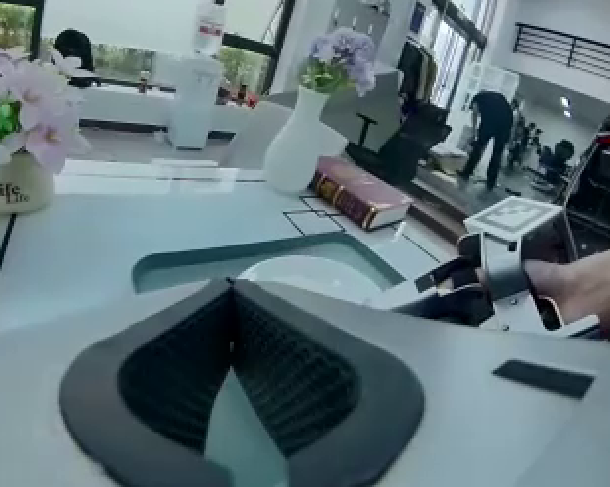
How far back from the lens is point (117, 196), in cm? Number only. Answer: 36.4
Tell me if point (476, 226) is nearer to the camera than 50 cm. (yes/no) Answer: Yes
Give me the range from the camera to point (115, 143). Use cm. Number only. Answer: 202.3
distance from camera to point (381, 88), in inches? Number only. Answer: 115.7
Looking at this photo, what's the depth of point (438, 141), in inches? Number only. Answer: 95.9
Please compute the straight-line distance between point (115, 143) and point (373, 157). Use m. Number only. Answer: 2.228
